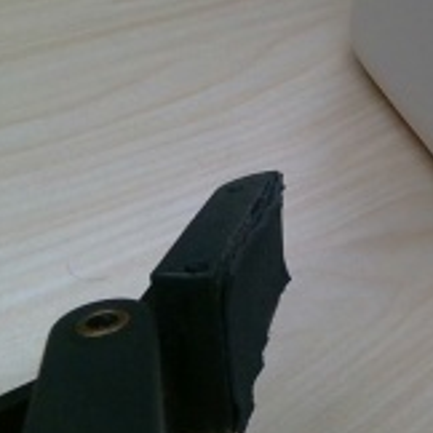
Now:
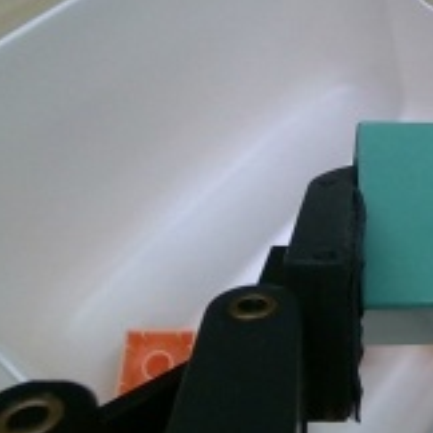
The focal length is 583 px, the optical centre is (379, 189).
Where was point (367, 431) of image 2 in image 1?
out of view
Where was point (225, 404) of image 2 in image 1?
on the gripper
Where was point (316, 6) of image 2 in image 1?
out of view
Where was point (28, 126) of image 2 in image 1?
out of view
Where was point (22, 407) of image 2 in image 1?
on the gripper
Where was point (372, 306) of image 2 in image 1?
on the gripper
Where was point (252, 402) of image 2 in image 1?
on the gripper
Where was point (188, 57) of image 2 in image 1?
out of view
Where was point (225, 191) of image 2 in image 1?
out of view
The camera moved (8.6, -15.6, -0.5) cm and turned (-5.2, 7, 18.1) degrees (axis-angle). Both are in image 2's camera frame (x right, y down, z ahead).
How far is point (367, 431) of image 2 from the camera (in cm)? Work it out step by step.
In image 1: out of view, so can't triangulate
Depth: about 27.1 cm
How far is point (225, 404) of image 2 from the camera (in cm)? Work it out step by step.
In image 1: it moves with the camera, so can't triangulate
Depth: about 5.2 cm
